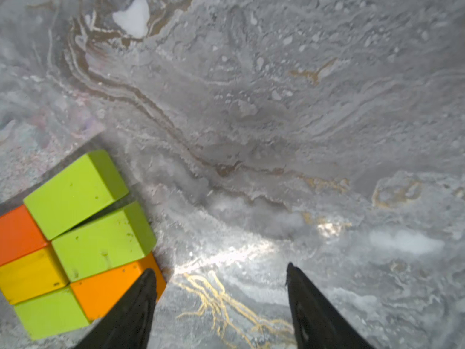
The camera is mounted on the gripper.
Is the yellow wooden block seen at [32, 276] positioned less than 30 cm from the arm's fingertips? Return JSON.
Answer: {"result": true}
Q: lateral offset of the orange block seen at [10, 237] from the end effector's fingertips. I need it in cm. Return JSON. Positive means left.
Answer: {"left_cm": 14.4}
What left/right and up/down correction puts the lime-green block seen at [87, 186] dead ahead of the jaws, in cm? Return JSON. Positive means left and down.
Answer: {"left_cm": 7.9, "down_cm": -2.6}
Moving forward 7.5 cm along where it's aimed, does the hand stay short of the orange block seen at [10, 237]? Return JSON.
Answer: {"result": false}
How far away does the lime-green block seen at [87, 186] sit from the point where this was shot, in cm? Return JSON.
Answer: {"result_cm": 11.6}
